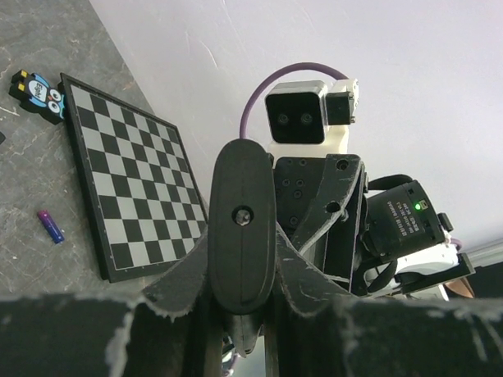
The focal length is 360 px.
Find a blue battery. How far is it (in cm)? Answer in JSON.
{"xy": [46, 219], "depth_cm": 41.2}
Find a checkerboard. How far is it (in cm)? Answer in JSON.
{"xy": [142, 198], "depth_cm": 57.4}
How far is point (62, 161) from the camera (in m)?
0.482
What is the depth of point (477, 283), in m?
0.890
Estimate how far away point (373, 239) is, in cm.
28.5
